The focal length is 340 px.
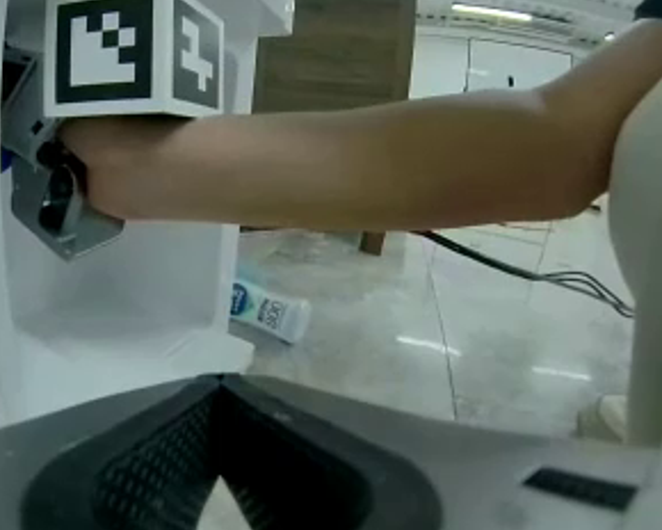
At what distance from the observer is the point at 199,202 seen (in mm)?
155

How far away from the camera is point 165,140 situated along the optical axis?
144mm

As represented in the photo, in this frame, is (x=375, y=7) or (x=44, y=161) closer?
(x=44, y=161)

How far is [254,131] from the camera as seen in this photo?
0.152 m

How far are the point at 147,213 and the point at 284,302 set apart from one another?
34.1 cm

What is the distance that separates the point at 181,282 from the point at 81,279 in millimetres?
127

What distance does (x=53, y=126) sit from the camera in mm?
123

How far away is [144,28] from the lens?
111mm

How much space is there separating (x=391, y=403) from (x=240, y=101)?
1.306 ft

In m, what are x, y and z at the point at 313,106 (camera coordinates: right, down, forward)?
(-0.030, -0.443, 0.922)

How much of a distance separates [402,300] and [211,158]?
0.650 meters

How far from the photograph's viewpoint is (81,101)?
0.114 meters

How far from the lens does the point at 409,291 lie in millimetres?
809

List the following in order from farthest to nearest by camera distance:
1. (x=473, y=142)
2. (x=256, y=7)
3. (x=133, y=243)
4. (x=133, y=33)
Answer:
1. (x=133, y=243)
2. (x=256, y=7)
3. (x=473, y=142)
4. (x=133, y=33)

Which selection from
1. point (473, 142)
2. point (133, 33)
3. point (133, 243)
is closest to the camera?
point (133, 33)

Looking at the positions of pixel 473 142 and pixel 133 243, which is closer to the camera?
pixel 473 142

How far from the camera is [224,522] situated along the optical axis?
252mm

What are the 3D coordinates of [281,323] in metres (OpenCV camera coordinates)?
(-0.066, 0.083, 0.490)

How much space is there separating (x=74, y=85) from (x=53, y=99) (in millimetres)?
13

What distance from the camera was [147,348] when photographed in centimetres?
32.2

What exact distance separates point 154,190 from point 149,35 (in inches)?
2.93

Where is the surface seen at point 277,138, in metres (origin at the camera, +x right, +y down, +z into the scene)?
(-0.023, -0.059, 0.152)

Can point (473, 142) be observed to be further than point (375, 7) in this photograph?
No
